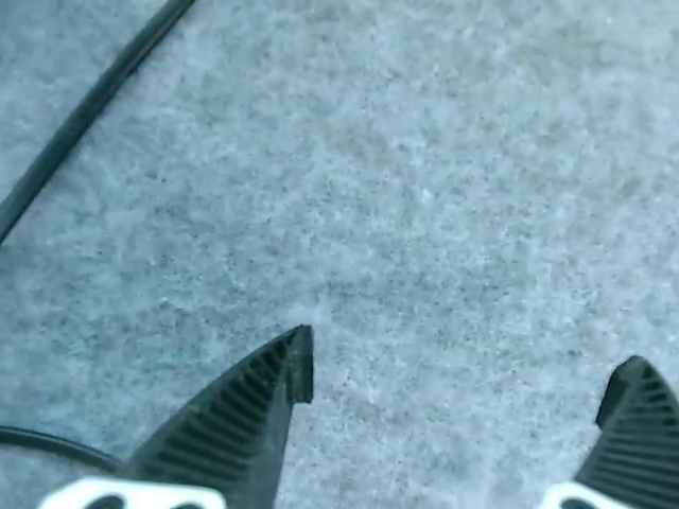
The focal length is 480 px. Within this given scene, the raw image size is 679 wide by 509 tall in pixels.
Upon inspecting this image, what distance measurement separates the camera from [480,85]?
148 millimetres

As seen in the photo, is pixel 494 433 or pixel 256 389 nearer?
pixel 256 389

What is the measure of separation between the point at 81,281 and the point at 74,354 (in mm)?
20

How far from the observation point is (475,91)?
0.15 m

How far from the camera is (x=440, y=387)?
0.14m

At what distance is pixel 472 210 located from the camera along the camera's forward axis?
0.472 feet

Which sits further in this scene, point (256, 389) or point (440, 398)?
point (440, 398)

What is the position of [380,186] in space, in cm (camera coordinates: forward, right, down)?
(14.2, 0.8, -2.0)

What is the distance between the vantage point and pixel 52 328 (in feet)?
0.43

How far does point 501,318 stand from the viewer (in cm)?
14.2

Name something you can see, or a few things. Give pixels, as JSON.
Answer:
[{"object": "black cord", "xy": [96, 100]}]

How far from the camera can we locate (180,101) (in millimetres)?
140

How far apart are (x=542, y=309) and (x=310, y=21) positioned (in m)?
0.11

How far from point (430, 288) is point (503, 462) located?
2.13 inches

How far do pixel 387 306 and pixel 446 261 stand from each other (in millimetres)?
22

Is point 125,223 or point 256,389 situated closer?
point 256,389

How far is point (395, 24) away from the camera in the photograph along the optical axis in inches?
5.80

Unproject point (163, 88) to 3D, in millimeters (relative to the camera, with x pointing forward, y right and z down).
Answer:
(139, -55, -48)
